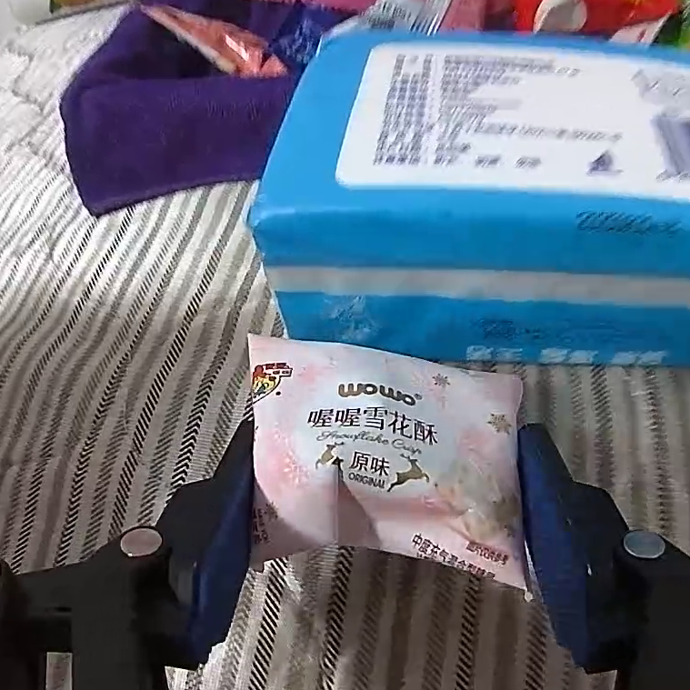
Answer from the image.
Do you know how wide the white-pink packet at <379, 451> is in cm?
About 5.0 centimeters
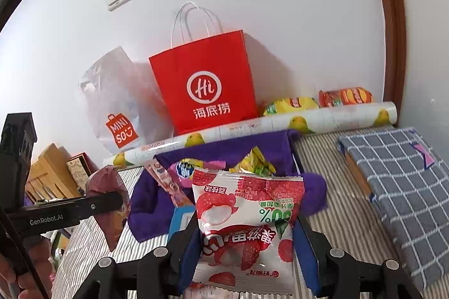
Do you know how wide the white-and-red lychee snack packet at <245, 212> is in cm?
About 4.9 centimeters
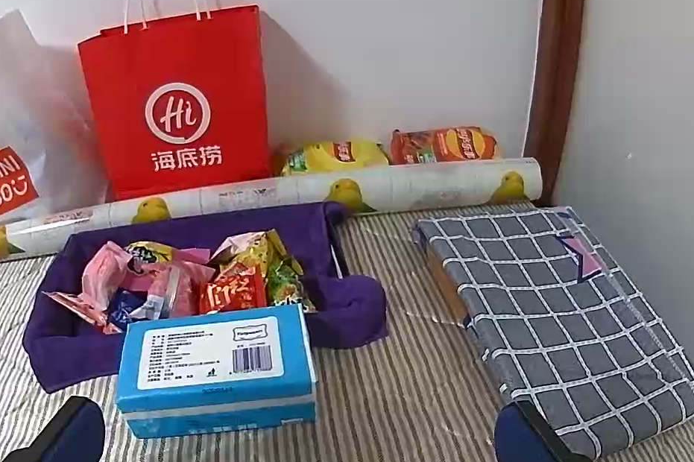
Do you know how wide the blue tissue pack is in cm?
About 9.8 centimeters
